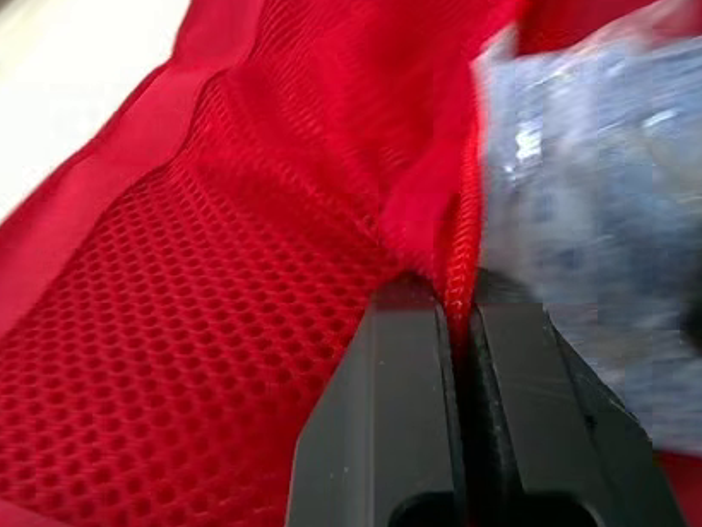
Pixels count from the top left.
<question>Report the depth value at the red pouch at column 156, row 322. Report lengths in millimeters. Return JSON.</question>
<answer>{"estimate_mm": 121}</answer>
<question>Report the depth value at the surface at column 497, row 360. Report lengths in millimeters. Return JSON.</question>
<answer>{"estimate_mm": 69}</answer>
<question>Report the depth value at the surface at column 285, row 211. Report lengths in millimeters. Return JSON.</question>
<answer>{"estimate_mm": 122}</answer>
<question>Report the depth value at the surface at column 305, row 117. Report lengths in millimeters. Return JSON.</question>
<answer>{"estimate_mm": 136}</answer>
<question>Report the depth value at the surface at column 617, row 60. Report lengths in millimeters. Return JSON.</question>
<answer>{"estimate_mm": 99}</answer>
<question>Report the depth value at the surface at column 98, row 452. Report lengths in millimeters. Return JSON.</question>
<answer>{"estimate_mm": 107}</answer>
